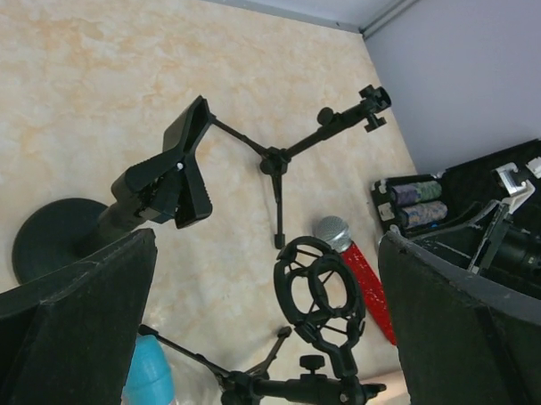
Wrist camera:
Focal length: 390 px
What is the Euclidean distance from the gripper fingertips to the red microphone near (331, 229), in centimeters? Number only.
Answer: 42.9
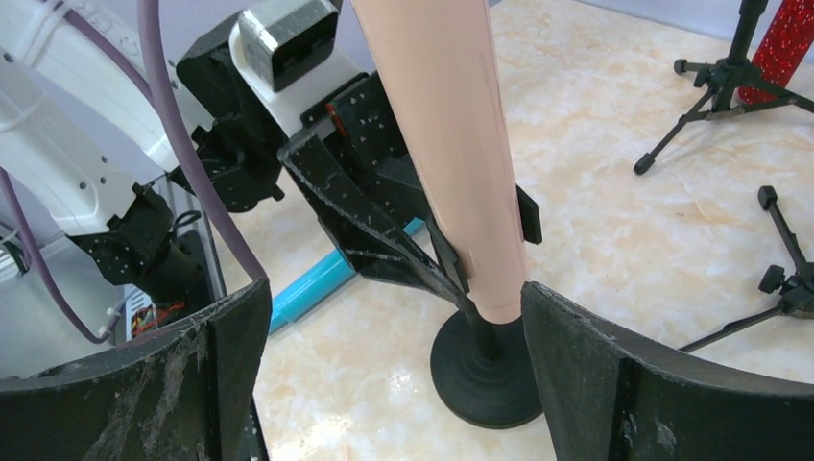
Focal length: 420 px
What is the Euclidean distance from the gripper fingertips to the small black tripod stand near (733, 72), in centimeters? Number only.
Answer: 44.0
